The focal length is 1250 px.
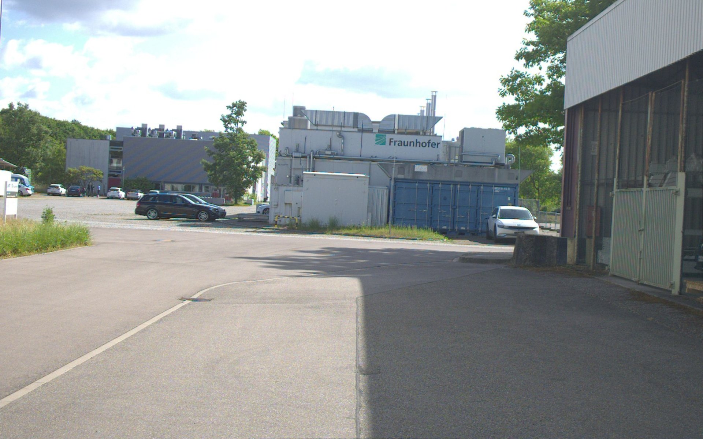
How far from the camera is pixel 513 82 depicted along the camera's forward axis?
41882 millimetres

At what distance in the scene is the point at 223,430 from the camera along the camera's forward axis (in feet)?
26.7

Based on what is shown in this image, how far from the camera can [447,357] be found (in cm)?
1237

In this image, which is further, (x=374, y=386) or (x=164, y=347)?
(x=164, y=347)

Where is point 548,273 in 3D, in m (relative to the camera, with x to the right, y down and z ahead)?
(4.42, 1.29, 27.75)

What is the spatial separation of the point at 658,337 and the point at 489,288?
23.7ft

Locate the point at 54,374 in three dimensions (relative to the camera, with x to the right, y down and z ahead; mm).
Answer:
(-2526, 1354, 10757)

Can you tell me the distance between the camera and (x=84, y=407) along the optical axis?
906cm

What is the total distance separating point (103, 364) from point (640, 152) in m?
22.0

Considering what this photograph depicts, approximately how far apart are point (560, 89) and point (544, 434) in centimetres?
3018

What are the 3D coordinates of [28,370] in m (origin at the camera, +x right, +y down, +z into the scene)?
(-2.79, 1.34, 10.92)

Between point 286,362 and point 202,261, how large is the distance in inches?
625

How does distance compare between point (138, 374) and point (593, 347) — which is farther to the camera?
point (593, 347)

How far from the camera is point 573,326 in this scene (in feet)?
52.5

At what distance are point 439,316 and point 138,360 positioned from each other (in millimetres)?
5921

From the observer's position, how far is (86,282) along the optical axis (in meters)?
20.4

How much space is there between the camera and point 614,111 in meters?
31.2

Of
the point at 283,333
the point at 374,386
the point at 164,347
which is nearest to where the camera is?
the point at 374,386

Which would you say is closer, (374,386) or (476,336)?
(374,386)

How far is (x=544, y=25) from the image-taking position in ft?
138

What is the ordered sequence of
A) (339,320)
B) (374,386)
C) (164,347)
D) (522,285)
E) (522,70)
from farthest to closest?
1. (522,70)
2. (522,285)
3. (339,320)
4. (164,347)
5. (374,386)

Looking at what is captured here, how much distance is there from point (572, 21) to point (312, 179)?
25262 mm

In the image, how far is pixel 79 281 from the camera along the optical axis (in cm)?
2061
